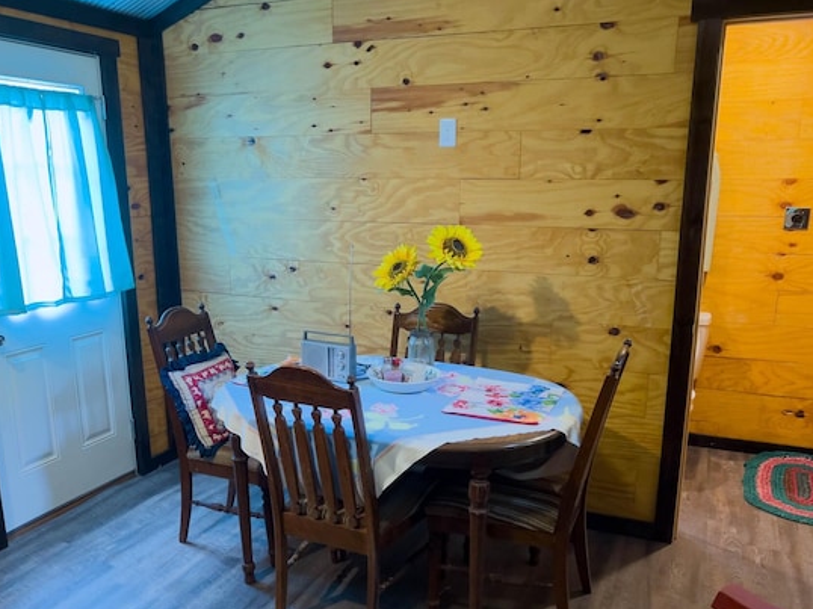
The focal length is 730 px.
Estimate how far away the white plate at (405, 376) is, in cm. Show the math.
Edge pixels: (368, 373), (438, 378)
Physical span ≈ 26.4 cm
Span in the image = √((438 − 368)² + (378 − 373)²) = 70 px
Depth = focal length × physical span ÷ span in the image = 730 × 26.4 ÷ 70 = 275.3 cm
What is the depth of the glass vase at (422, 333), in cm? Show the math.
Edge pixels: (425, 309), (419, 362)
Physical span ≈ 20.5 cm
Span in the image = √((425 − 419)² + (362 − 309)²) = 53 px
Depth = focal length × physical span ÷ span in the image = 730 × 20.5 ÷ 53 = 282.4 cm
